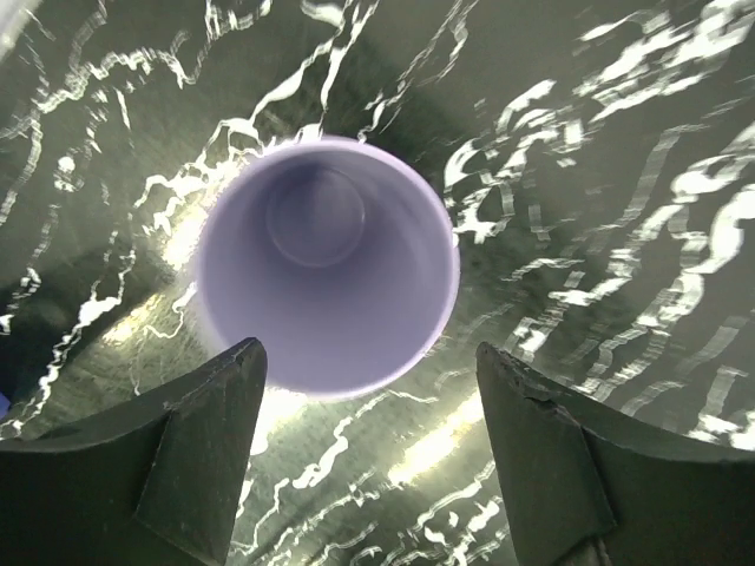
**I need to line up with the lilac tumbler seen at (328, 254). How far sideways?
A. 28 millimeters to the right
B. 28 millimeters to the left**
B

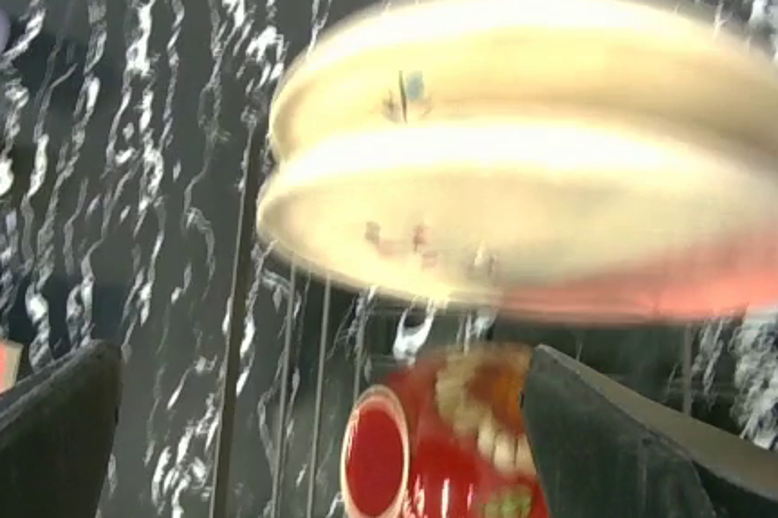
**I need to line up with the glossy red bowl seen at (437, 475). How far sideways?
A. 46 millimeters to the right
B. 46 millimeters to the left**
A

